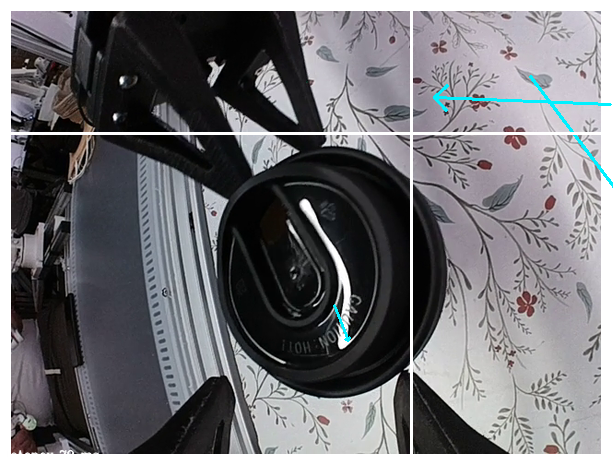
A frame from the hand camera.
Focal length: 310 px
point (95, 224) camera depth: 50.1cm
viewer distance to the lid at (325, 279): 9.1cm
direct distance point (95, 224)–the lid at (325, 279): 57.8cm
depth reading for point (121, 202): 43.7cm
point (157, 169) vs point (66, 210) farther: point (66, 210)
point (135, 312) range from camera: 37.6cm
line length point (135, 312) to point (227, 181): 35.8cm
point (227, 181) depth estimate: 11.4cm
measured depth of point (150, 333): 34.9cm
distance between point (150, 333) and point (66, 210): 55.5cm
